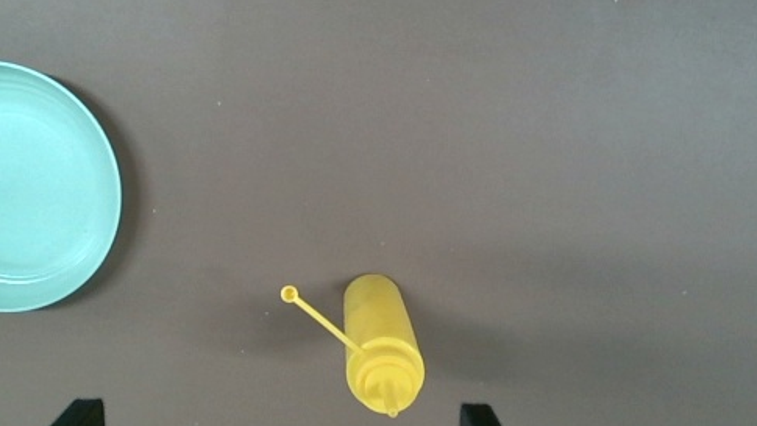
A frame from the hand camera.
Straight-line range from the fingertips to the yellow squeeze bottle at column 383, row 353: 8 inches.
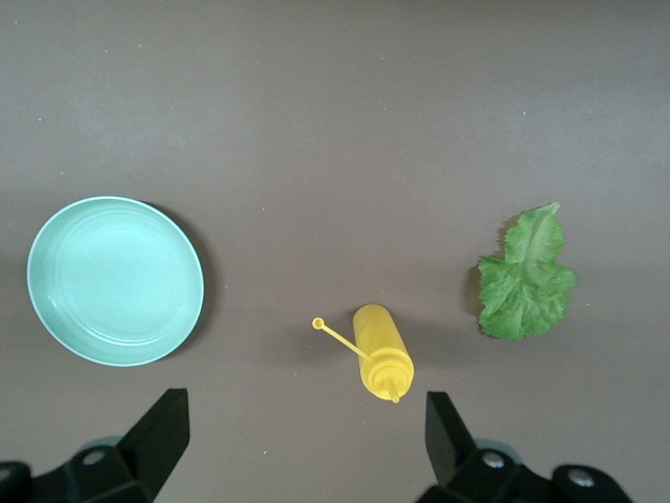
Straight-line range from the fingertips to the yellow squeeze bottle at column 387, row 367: 8 inches.
